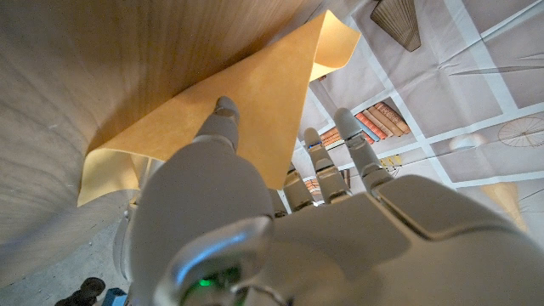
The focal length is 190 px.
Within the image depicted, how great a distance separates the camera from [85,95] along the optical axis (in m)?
0.092

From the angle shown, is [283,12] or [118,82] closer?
[118,82]

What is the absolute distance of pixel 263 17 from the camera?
0.516ft

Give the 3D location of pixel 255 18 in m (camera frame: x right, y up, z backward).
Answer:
(-0.010, 0.101, -0.149)

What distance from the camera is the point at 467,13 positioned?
13.29 inches

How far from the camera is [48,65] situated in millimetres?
68

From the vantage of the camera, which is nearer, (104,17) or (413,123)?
(104,17)

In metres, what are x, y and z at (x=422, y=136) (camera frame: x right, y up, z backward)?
(0.400, 0.051, -0.491)

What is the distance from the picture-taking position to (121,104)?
0.117 metres

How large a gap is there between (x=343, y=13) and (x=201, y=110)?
404mm

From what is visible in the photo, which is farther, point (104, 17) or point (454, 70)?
point (454, 70)

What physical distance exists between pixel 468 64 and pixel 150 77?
54.4 cm

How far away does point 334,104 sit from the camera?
59.1 centimetres

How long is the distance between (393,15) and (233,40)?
0.426 metres

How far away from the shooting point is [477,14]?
0.332 meters

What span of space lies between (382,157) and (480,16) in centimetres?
34.8

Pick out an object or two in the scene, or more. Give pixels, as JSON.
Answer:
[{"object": "sheet", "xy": [335, 34]}]

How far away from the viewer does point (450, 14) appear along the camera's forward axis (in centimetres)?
35.0
